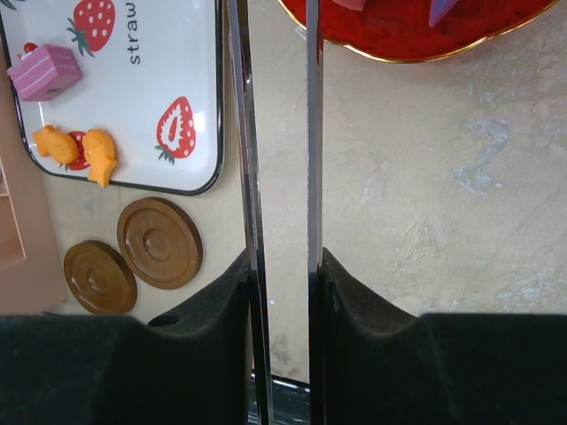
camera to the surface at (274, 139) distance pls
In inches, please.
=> 12.5 inches
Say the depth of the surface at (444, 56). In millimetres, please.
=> 221 millimetres
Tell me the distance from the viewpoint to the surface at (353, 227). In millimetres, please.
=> 318 millimetres
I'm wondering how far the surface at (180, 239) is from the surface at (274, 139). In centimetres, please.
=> 15.4 centimetres
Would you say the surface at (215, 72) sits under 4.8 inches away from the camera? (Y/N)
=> N
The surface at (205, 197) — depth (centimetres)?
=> 36.1 centimetres
